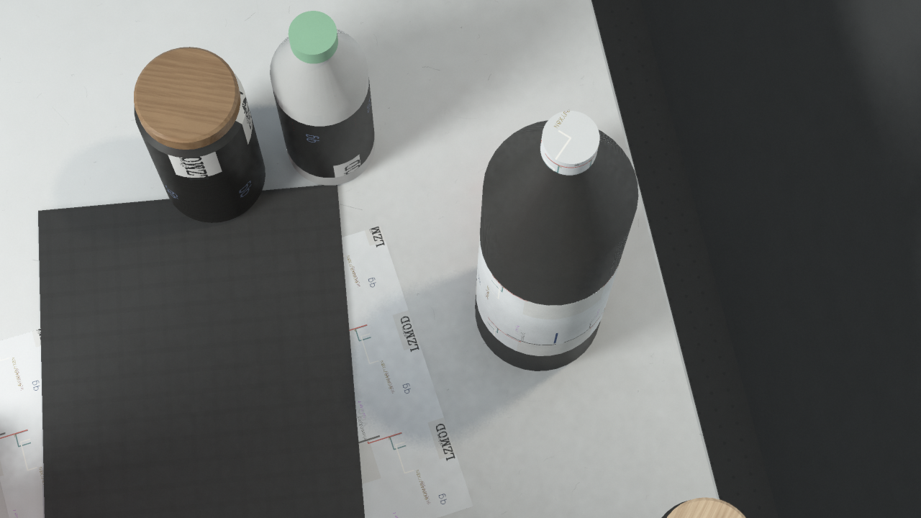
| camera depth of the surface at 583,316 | 1.038 metres |
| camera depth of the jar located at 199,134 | 1.033 metres |
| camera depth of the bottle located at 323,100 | 1.054 metres |
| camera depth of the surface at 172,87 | 1.043 metres |
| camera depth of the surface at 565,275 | 0.940 metres |
